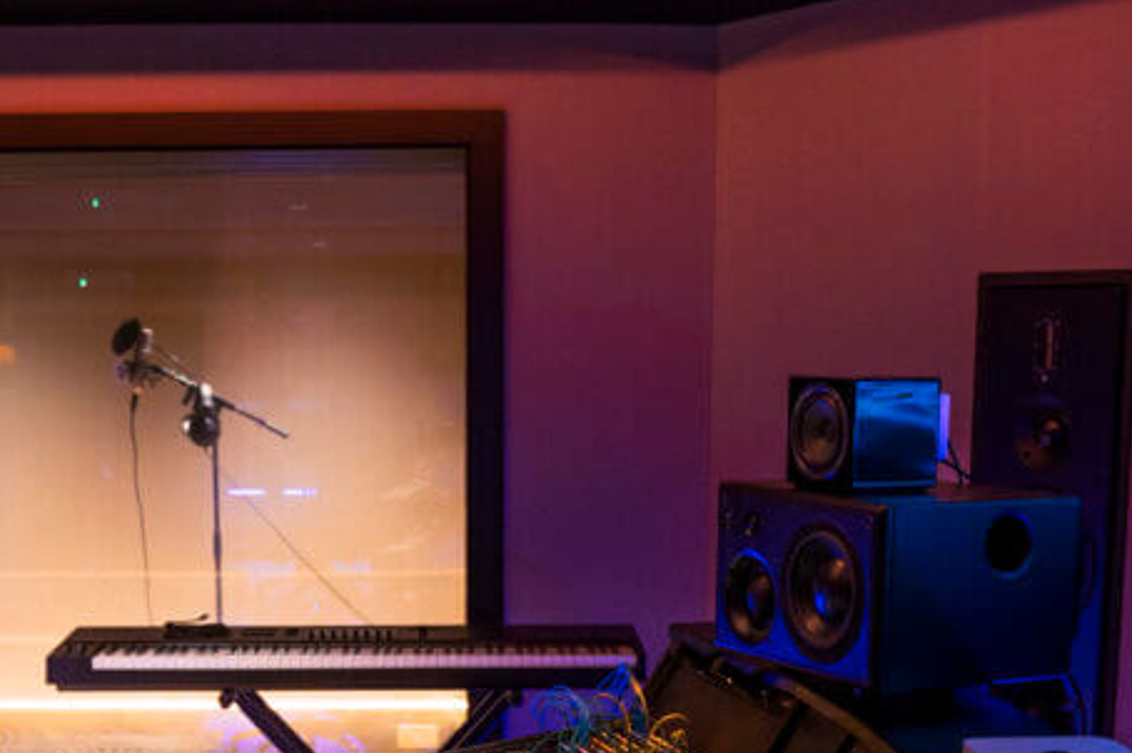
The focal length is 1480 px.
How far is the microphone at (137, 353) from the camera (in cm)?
441.0
